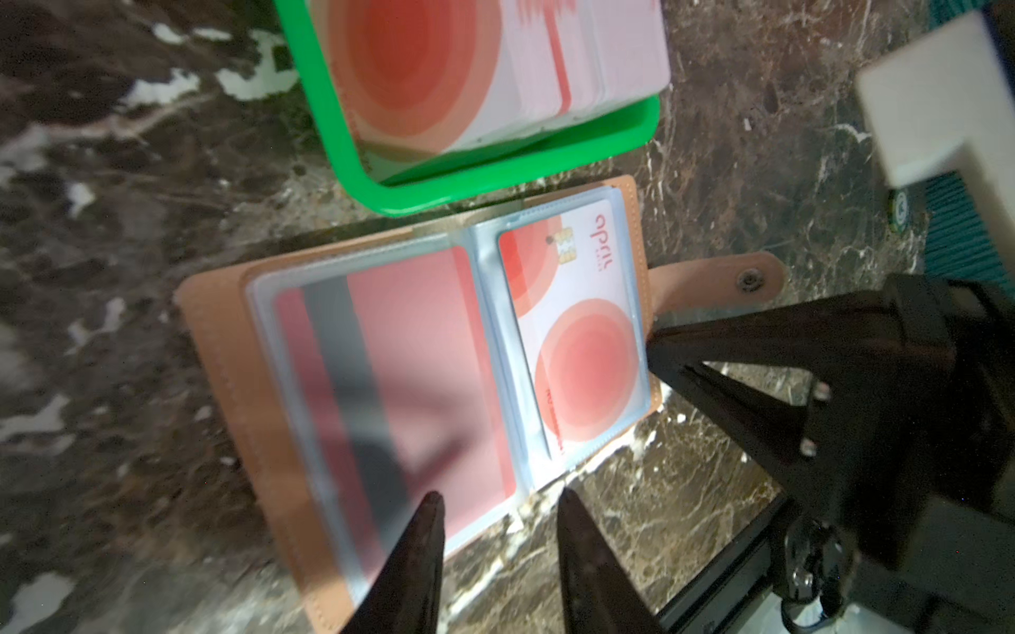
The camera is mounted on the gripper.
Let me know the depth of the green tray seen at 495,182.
Approximately 8.4 centimetres.
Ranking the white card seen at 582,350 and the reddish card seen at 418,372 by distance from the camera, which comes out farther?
The white card.
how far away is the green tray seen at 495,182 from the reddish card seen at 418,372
Approximately 5.6 centimetres.
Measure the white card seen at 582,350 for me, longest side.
Approximately 8.4 centimetres.
